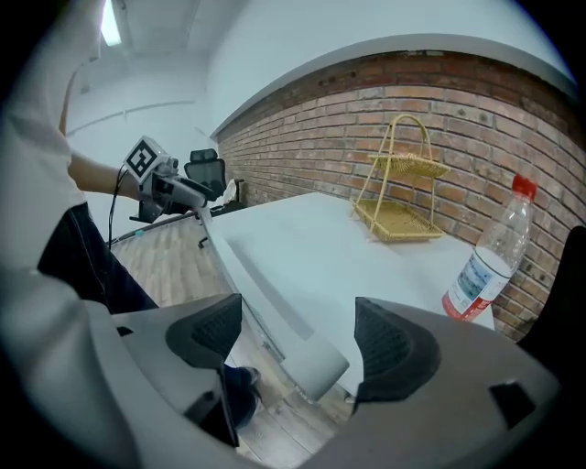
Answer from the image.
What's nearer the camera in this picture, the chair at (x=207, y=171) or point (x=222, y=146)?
chair at (x=207, y=171)
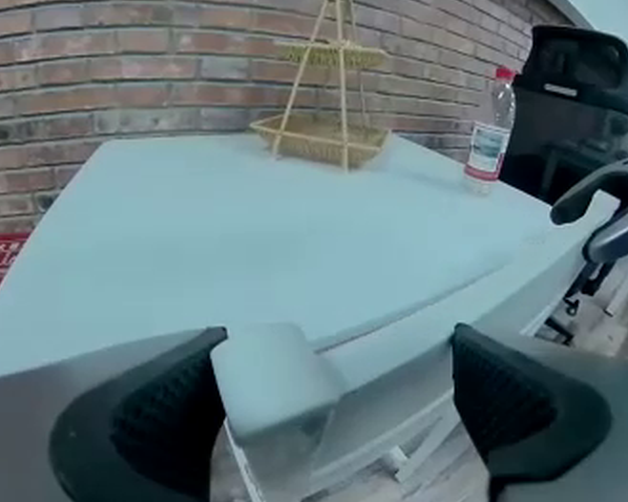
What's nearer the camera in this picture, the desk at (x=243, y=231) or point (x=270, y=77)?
desk at (x=243, y=231)
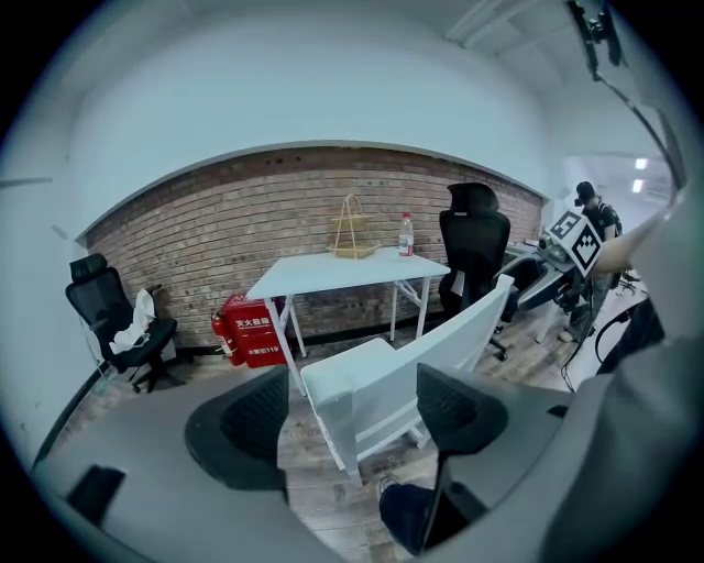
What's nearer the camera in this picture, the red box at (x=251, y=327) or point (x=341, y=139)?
point (x=341, y=139)
